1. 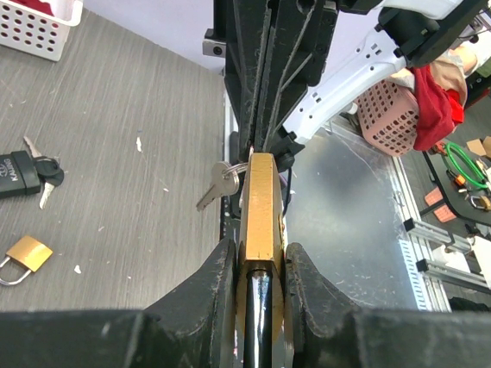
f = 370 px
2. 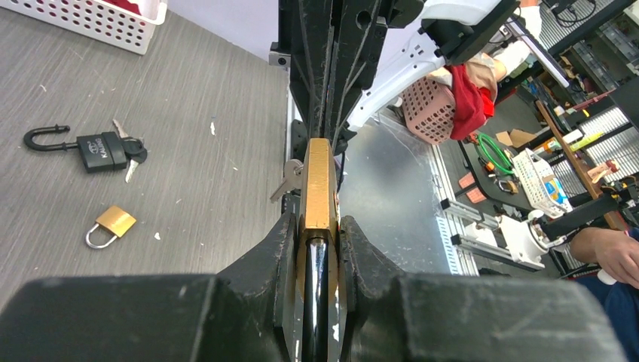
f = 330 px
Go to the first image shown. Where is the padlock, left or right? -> left
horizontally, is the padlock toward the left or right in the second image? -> left
